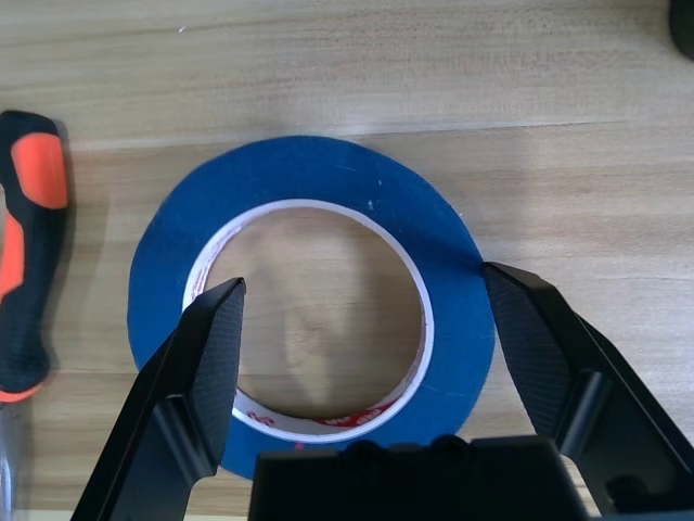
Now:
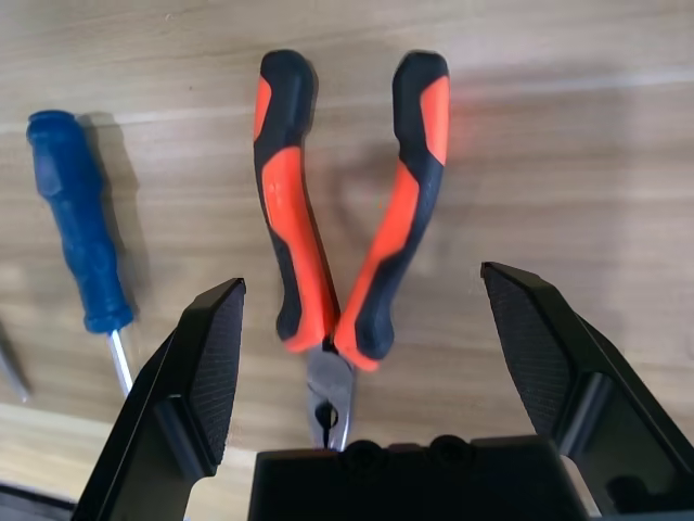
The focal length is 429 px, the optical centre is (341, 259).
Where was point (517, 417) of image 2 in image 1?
hidden
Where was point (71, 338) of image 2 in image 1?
out of view
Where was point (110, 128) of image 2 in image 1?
out of view
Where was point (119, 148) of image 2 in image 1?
out of view
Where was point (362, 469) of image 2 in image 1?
on the gripper
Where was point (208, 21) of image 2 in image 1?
out of view
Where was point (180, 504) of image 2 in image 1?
on the gripper
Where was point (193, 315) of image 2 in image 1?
on the gripper
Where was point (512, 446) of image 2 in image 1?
on the gripper
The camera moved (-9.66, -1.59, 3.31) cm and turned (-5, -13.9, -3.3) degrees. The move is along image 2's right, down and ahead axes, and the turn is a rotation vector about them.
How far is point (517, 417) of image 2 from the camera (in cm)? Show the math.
In image 1: hidden, so can't triangulate
Estimated depth ≈ 14.8 cm
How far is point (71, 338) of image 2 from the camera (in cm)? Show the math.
In image 1: out of view, so can't triangulate
Estimated depth ≈ 21.2 cm
